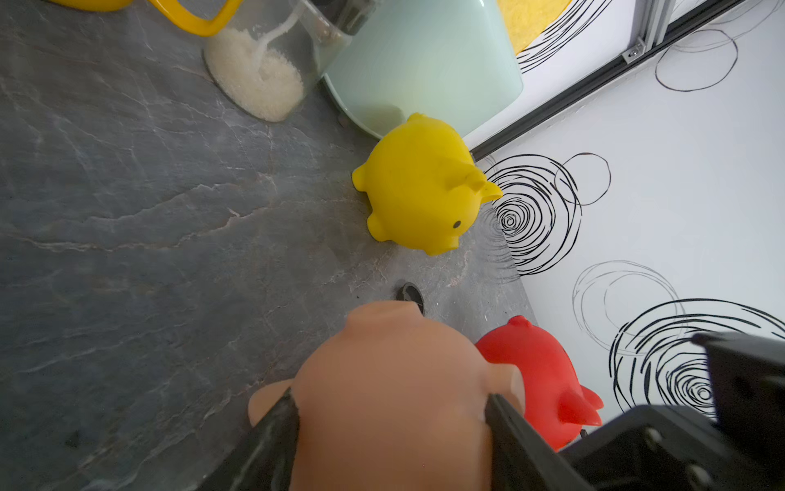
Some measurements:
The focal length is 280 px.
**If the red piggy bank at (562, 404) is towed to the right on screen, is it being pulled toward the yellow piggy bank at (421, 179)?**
no

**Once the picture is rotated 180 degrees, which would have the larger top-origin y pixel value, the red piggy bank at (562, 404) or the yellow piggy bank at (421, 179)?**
the yellow piggy bank

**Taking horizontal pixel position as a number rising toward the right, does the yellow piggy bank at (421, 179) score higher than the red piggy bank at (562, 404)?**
no

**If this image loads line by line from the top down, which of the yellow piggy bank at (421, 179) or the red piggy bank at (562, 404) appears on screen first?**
the yellow piggy bank

